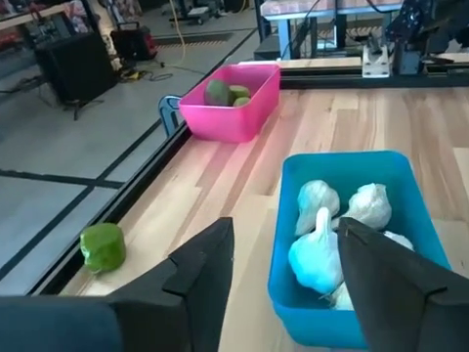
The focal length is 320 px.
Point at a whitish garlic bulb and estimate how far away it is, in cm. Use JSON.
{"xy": [319, 196], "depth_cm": 33.0}
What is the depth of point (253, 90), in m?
0.624
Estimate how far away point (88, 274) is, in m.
0.339
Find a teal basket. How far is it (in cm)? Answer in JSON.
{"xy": [320, 327], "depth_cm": 21.9}
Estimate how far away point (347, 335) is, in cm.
22.3
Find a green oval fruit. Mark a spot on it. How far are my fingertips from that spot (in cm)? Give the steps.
Where the fingertips would meet: at (290, 234), depth: about 11.0 cm
Green oval fruit: at (104, 248), depth: about 32.4 cm
Ahead = object depth - fingertip depth = 32.4 - 11.0 = 21.4 cm
Right of the fingertips: about -17.1 cm
Down from the fingertips: about 5.3 cm
Distance = sqrt(ahead^2 + right^2 + down^2) = sqrt(21.4^2 + (-17.1)^2 + 5.3^2) = 27.9 cm
